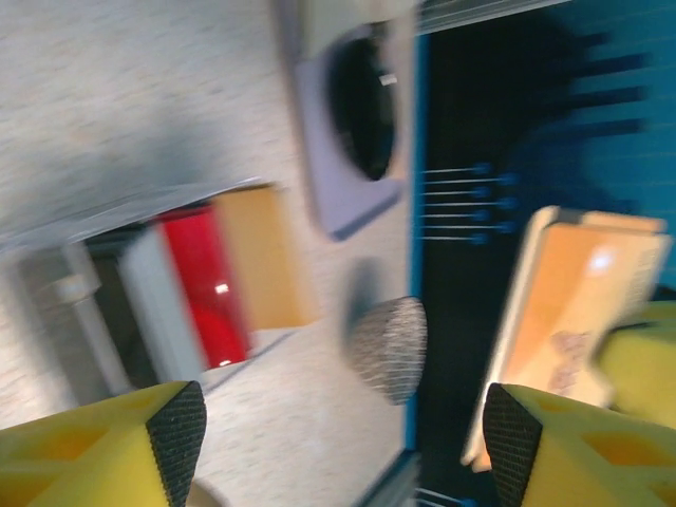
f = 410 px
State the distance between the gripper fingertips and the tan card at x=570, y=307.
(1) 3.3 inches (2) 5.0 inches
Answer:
(1) 3.3 inches
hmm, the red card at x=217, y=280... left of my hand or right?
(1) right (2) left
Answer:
(2) left
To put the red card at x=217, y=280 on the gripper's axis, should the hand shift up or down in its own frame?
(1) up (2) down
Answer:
(2) down
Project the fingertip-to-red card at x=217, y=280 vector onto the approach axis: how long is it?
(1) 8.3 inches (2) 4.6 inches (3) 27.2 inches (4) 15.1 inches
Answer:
(2) 4.6 inches
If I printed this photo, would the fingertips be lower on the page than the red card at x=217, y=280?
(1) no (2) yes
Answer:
(2) yes
